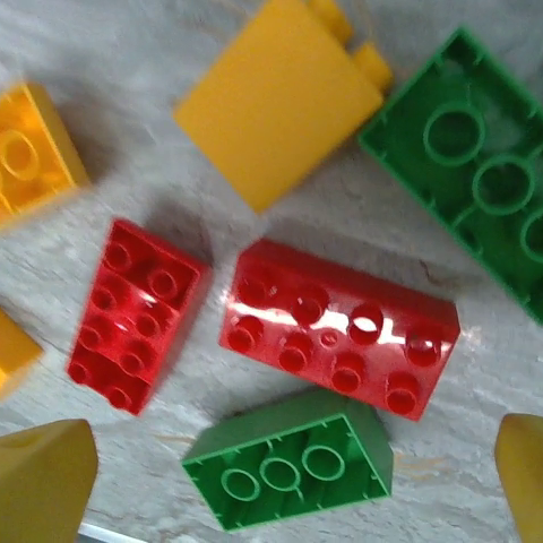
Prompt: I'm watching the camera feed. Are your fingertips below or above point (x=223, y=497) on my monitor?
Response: above

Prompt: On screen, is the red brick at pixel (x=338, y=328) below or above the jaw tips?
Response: above

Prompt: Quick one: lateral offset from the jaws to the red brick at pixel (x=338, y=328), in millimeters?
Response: right 12 millimeters

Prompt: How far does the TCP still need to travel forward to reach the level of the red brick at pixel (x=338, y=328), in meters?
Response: about 0.034 meters

